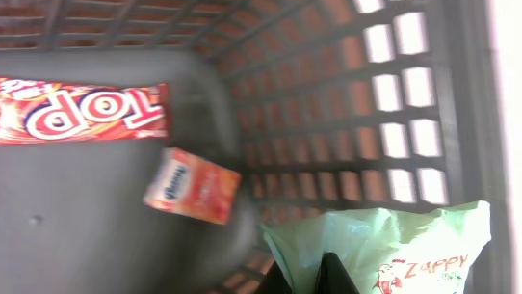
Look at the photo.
<question>How wide should I open the fingers to get around the small orange box @ (193, 188)? No need to be exact.</question>
<answer>~5 cm</answer>
<question>What's your best estimate of how long the small orange box @ (193, 188) is? No need to be exact.</question>
<answer>~7 cm</answer>
